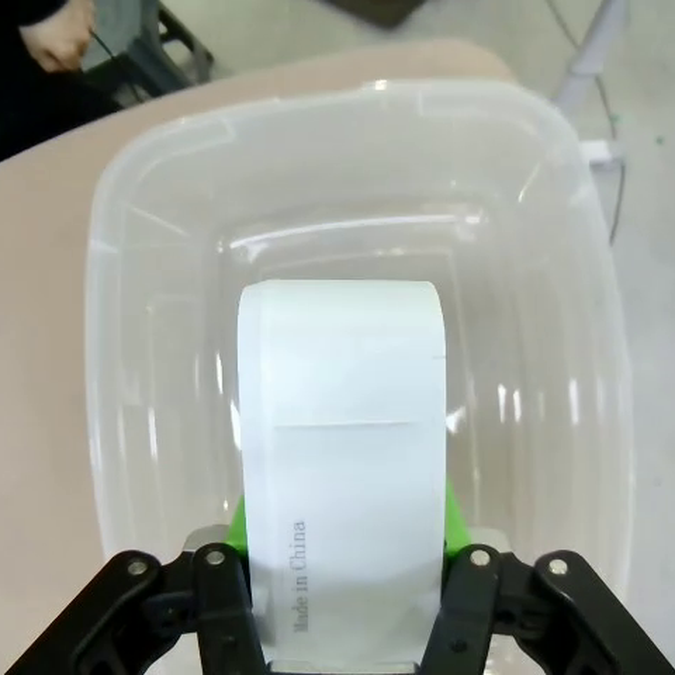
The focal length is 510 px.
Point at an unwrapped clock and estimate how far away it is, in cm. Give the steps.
Position in the image: (343, 466)
Edges: (242, 476), (446, 476)
Size in pixels = 446 - 242 = 204 px
Physical size ≈ 4.3 cm
Depth = focal length * physical size / size in pixels = 510 * 4.3 / 204 = 10.8 cm
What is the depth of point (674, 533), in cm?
99.4
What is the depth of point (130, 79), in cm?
95.3
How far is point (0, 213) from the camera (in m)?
0.331
